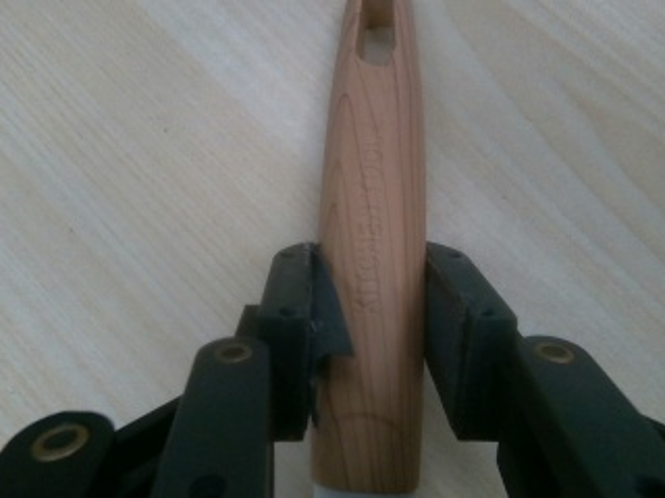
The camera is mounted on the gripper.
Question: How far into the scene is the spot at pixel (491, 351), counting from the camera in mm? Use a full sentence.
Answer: The scene depth at the spot at pixel (491, 351) is 73 mm.

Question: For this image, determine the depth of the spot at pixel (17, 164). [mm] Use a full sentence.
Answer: The depth of the spot at pixel (17, 164) is 121 mm.

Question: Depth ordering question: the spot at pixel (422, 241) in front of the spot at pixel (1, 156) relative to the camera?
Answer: yes

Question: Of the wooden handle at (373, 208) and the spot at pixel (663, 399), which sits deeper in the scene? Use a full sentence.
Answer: Comparing how far the wooden handle at (373, 208) and the spot at pixel (663, 399) are from the camera, the farther is the spot at pixel (663, 399).

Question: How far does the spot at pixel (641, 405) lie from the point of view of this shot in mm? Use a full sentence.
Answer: The distance from the camera to the spot at pixel (641, 405) is 114 mm.

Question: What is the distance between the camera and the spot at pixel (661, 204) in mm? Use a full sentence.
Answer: Judging by eye, the spot at pixel (661, 204) is 120 mm from the camera.

